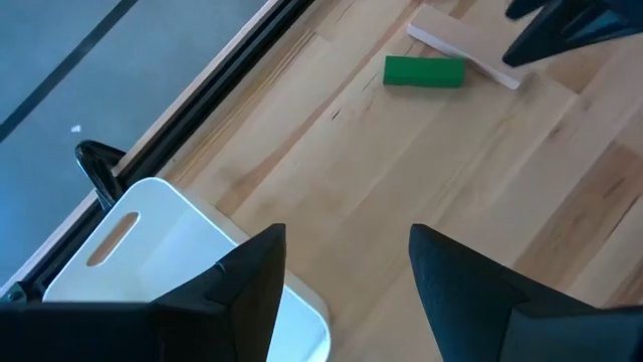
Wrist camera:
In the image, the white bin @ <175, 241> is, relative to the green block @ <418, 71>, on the left.
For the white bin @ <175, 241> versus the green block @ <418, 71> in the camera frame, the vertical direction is down.
